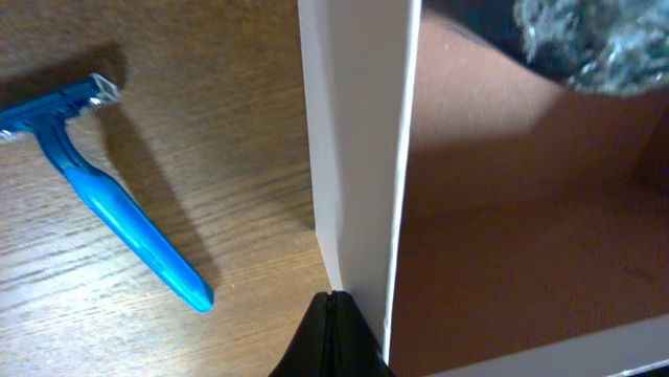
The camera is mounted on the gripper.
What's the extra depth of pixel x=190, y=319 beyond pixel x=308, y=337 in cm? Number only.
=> 11.5
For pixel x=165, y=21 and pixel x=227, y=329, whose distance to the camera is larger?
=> pixel x=227, y=329
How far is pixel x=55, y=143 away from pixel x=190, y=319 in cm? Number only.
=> 11.3
